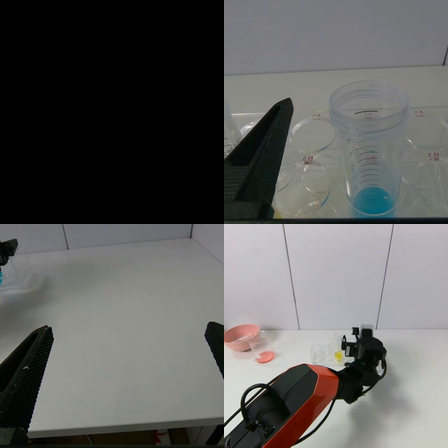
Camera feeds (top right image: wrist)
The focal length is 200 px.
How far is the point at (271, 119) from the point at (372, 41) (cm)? 37.8 cm
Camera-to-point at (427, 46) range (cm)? Somewhere near 41.6 cm.
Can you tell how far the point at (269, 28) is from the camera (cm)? The camera is 43.8 cm from the point at (269, 28).
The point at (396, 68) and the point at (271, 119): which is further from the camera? The point at (396, 68) is the farther one.
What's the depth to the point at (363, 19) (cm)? The depth is 39.9 cm.
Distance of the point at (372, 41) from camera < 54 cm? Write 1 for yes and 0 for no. 1
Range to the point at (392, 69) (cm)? That's 45.6 cm.
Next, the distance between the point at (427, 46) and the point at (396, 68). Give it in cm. My estimate is 7.9 cm.
